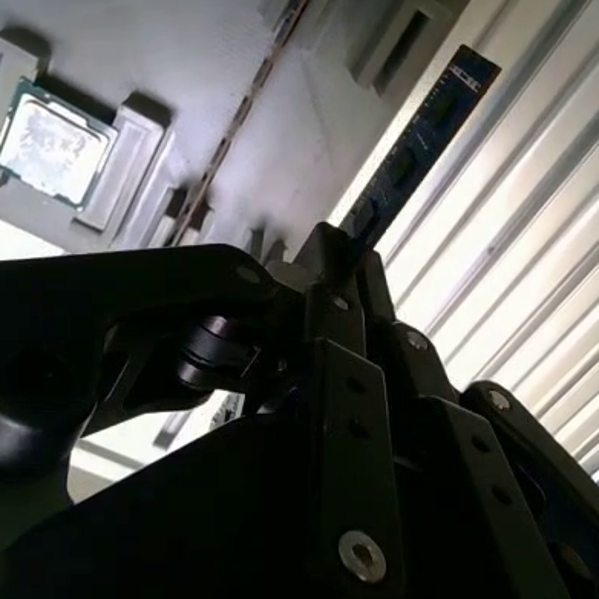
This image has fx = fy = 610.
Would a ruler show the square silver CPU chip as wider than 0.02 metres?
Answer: Yep
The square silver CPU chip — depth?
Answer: Approx. 0.220 metres
